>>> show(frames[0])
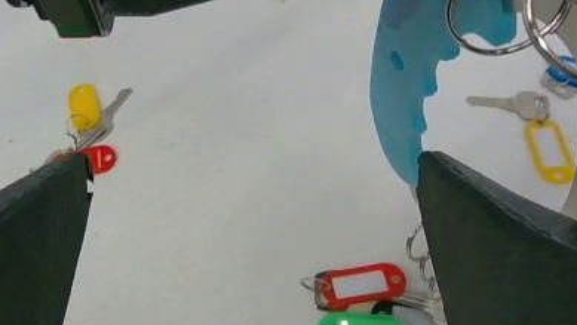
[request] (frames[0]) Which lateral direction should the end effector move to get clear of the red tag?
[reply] right
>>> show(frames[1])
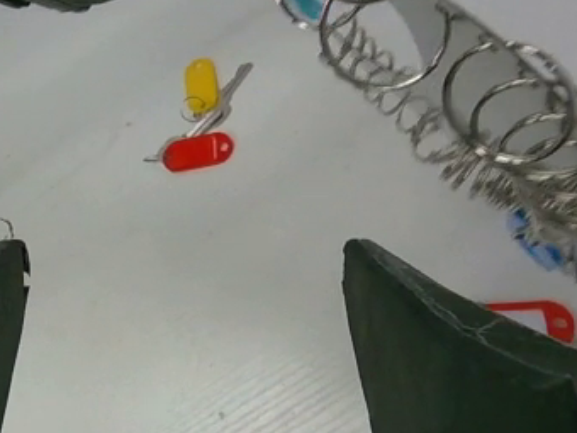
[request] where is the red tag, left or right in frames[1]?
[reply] right
